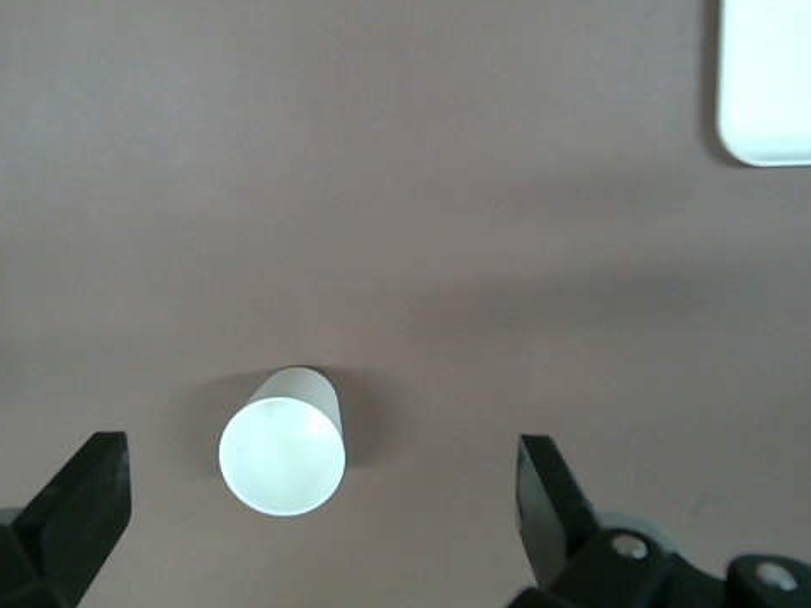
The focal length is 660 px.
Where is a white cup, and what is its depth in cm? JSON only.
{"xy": [281, 447], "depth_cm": 40.3}
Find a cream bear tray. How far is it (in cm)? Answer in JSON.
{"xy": [810, 39], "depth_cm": 44.6}
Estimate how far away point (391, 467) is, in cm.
48.7
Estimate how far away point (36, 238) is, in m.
0.464
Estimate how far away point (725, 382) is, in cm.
48.0
